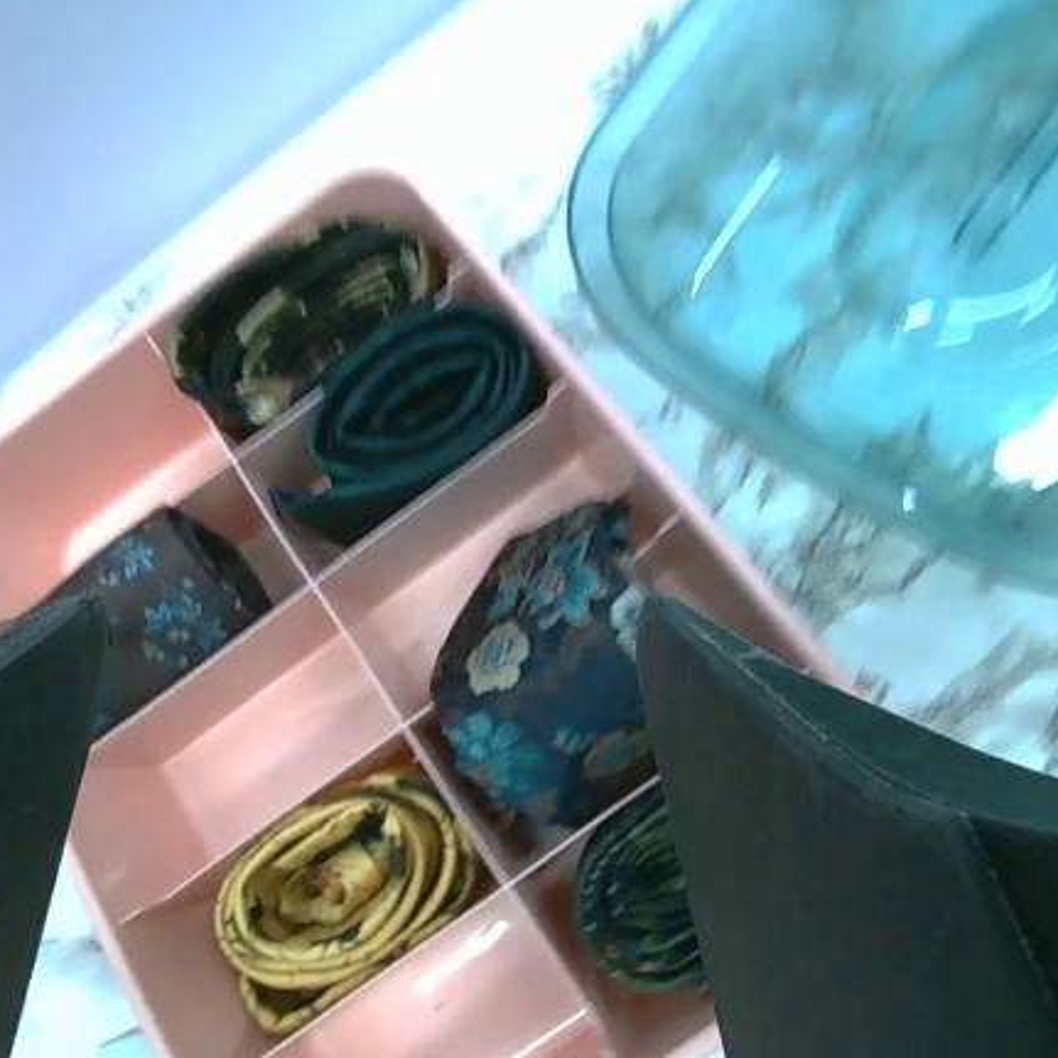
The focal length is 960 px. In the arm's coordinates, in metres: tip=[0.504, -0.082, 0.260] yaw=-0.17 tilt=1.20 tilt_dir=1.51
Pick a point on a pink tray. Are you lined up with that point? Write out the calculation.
Pink tray: pixel (315, 698)
Where the gripper would land if lowered straight down: (523, 710)
Error right in the picture ≈ -0.096 m
Error up in the picture ≈ 0.015 m
Picture right, in the arm's axes = (cos(yaw), sin(yaw)) = (cos(-0.17), sin(-0.17)) = (0.986, -0.169)
Picture up, in the arm's axes = (-sin(yaw), cos(yaw)) = (0.169, 0.986)
Move = error right · picture right + error up · picture up = -0.096 · (0.986, -0.169) + 0.015 · (0.169, 0.986) = (-0.092, 0.031) m
Target = tip + move = (0.504, -0.082) + (-0.092, 0.031) = (0.412, -0.051) m
Length of the move = √((-0.092)² + 0.031²) = 0.097 m
Lined up (within 0.02 m)? 0.097 ≥ 0.02, so no
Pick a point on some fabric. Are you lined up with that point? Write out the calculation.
Fabric: pixel (425, 396)
Where the gripper would land if lowered straight down: (523, 710)
Error right in the picture ≈ -0.034 m
Error up in the picture ≈ 0.117 m
Picture right, in the arm's axes = (cos(yaw), sin(yaw)) = (cos(-0.17), sin(-0.17)) = (0.986, -0.169)
Picture up, in the arm's axes = (-sin(yaw), cos(yaw)) = (0.169, 0.986)
Move = error right · picture right + error up · picture up = -0.034 · (0.986, -0.169) + 0.117 · (0.169, 0.986) = (-0.014, 0.121) m
Target = tip + move = (0.504, -0.082) + (-0.014, 0.121) = (0.490, 0.039) m
Length of the move = √((-0.014)² + 0.121²) = 0.122 m
Lined up (within 0.02 m)? 0.122 ≥ 0.02, so no
